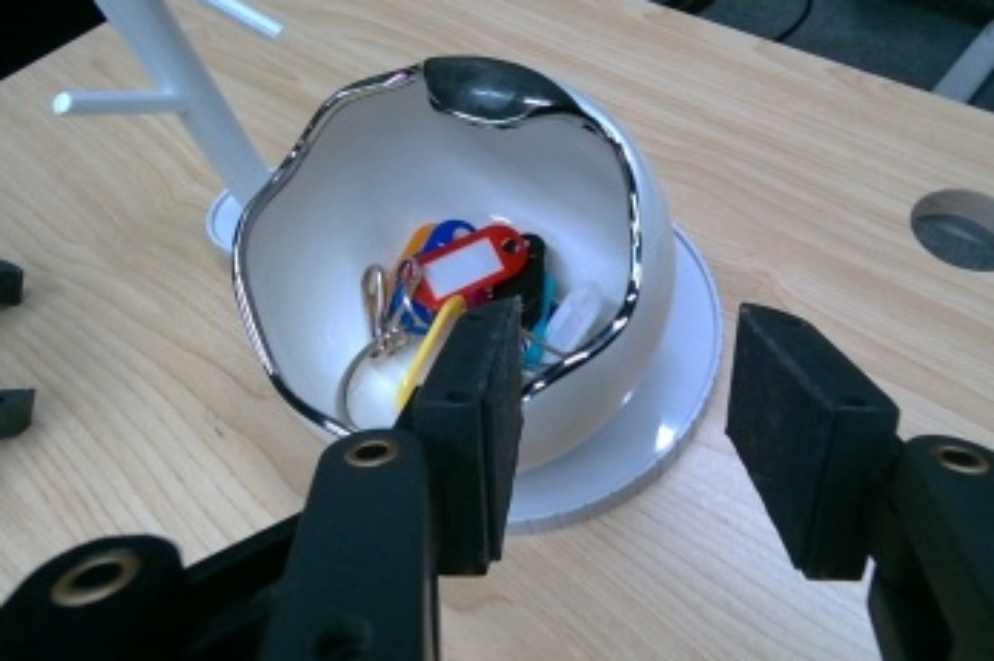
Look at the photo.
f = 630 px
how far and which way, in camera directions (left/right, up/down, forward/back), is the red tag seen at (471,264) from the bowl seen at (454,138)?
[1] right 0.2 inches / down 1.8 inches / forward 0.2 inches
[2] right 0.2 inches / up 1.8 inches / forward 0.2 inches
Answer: 1
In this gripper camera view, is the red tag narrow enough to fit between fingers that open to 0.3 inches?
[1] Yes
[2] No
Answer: 2
